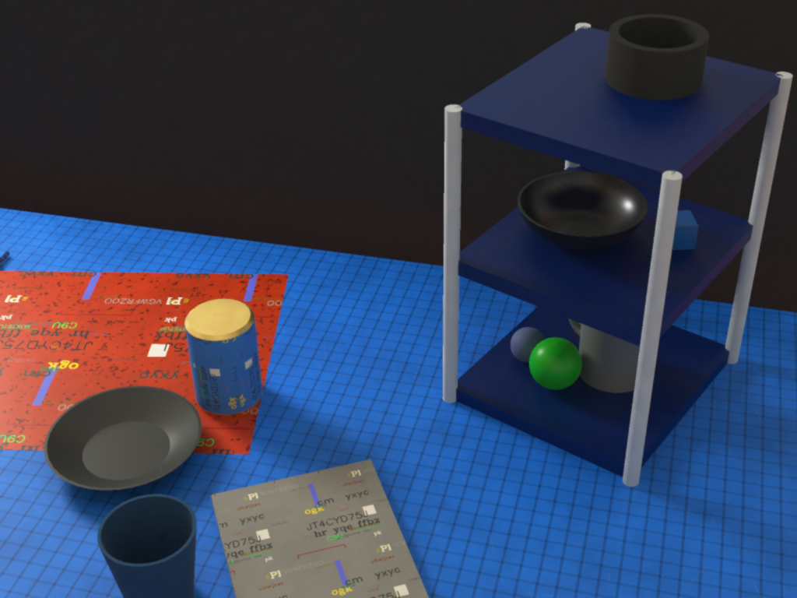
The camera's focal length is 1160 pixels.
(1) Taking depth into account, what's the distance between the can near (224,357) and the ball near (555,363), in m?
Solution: 0.35 metres
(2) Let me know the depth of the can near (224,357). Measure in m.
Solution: 1.22 metres
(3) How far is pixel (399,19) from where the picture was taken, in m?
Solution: 1.44 metres
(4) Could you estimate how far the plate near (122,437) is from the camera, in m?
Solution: 1.24 metres
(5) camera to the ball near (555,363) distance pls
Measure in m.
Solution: 1.23 metres
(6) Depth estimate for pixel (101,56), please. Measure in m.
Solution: 1.58 metres
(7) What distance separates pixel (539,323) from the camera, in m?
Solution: 1.37 metres
